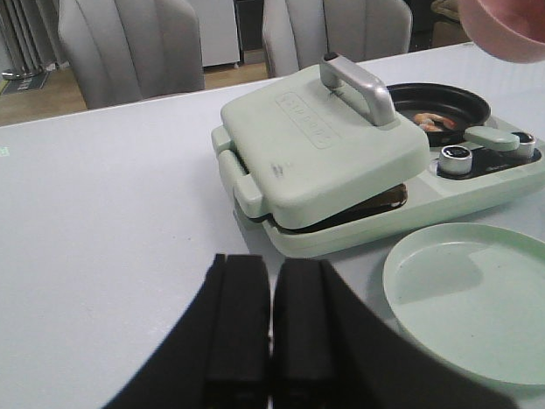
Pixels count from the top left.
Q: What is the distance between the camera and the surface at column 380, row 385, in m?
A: Estimated at 0.062 metres.
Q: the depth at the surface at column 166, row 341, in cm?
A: That's 7.6 centimetres.
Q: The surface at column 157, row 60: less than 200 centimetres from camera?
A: Yes.
